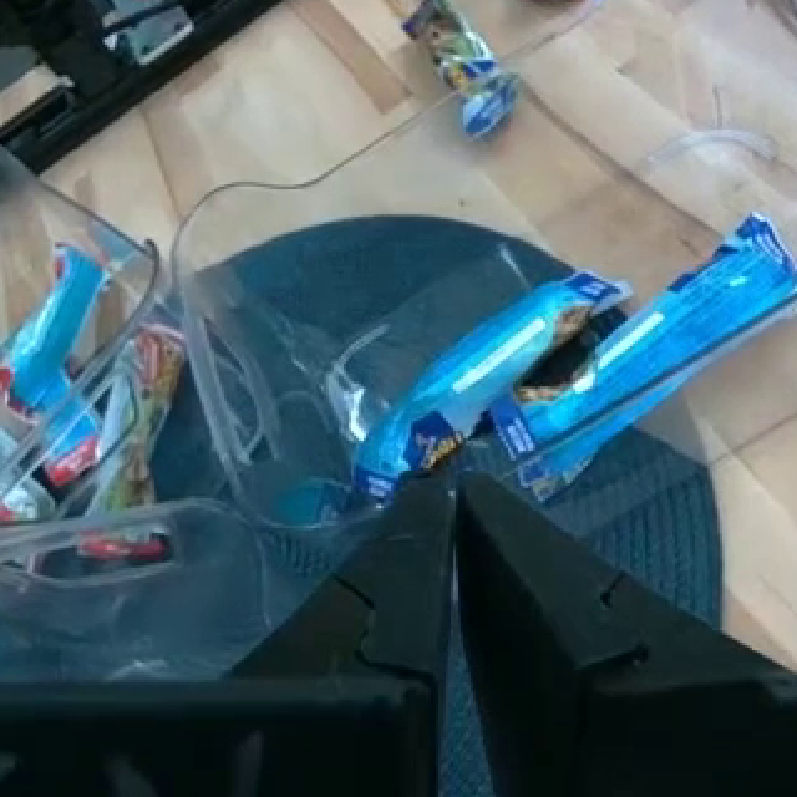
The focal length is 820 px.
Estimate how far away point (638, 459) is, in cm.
30.3
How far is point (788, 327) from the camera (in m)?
0.309
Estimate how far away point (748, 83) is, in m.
0.382
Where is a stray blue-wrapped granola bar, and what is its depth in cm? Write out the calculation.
Location: (750, 277)
Opposite edges: (512, 457), (789, 254)
Span in the image = sqrt((789 - 512)^2 + (457 - 254)^2) = 343 px
True span: about 13.0 cm
Depth = focal length * true span / span in the image = 820 * 13.0 / 343 = 31.1 cm
